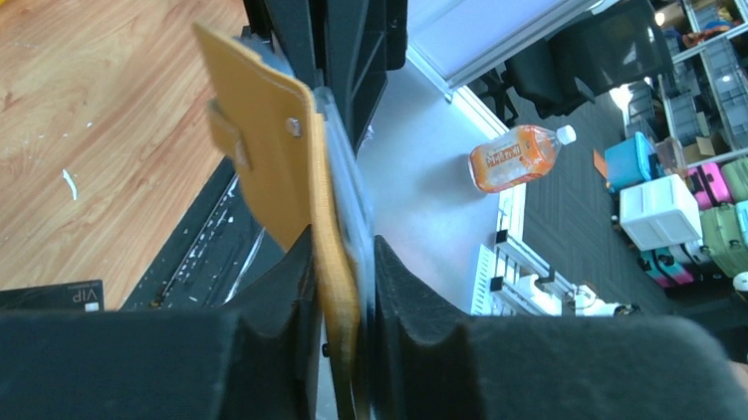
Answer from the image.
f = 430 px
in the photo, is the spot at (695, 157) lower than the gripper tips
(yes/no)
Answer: No.
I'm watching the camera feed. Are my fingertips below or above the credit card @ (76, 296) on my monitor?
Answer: Above.
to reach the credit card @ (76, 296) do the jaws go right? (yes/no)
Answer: No.
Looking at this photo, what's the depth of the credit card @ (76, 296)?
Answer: 40 cm.
